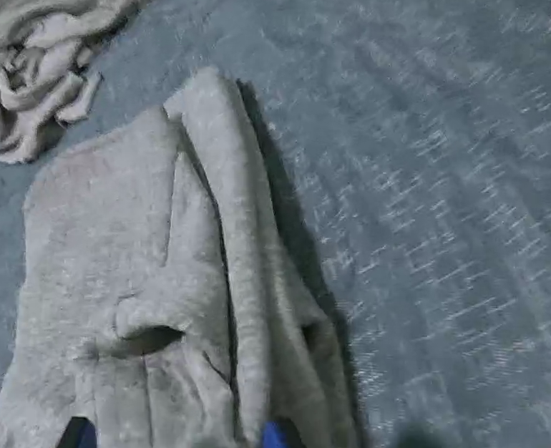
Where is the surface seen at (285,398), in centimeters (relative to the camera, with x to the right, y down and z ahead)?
(0.6, 6.9, 16.7)

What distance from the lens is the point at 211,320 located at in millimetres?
185

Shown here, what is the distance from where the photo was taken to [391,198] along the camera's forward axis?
0.222m

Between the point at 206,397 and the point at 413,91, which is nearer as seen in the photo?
the point at 206,397

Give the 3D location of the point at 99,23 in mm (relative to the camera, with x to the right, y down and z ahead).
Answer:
(-245, -321, 588)

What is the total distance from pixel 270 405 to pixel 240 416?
0.042 feet

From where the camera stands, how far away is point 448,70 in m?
0.243

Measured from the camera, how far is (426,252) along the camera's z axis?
19.6 cm

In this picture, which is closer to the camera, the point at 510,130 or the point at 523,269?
the point at 523,269

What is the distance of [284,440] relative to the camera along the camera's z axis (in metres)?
0.103

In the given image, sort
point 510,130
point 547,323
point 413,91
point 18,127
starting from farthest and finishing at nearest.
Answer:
point 18,127
point 413,91
point 510,130
point 547,323

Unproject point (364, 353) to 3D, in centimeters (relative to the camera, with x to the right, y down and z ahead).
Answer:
(4.0, 5.4, 18.4)

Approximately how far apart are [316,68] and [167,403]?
248 millimetres

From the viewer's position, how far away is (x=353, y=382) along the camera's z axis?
0.586 ft

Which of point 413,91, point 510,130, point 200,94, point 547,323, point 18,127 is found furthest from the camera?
point 18,127

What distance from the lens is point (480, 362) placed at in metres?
0.157

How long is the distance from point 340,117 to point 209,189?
95 millimetres

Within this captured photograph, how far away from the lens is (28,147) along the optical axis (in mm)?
499

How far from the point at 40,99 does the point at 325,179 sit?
19.36 inches

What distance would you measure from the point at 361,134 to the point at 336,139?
0.016 metres

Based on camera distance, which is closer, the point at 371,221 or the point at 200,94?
the point at 371,221

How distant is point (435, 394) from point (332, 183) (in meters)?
0.128

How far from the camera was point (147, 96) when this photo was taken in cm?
42.6
